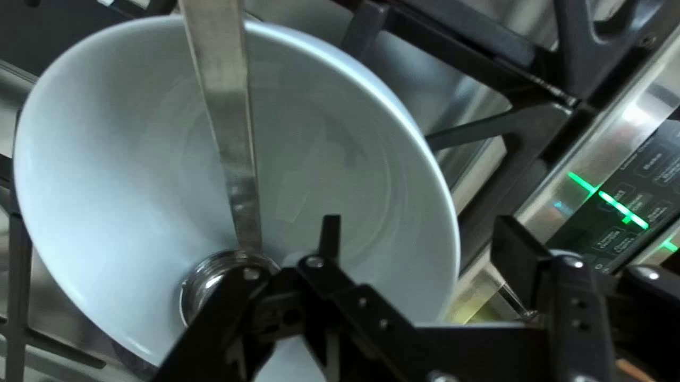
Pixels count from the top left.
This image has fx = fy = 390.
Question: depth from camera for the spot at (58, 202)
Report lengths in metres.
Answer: Close to 0.165 metres.

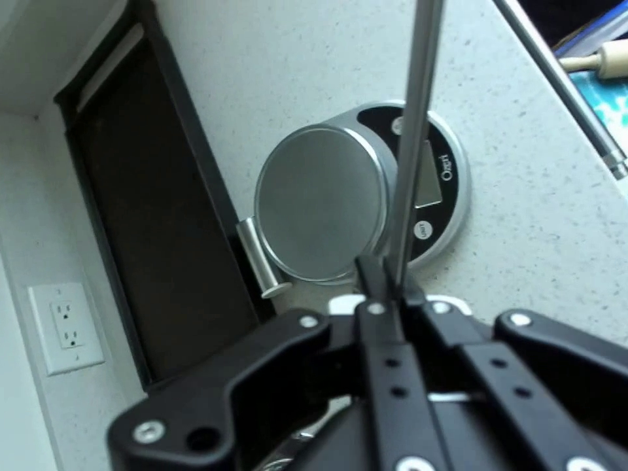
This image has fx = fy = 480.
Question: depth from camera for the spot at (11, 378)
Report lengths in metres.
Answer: Close to 0.603 metres.

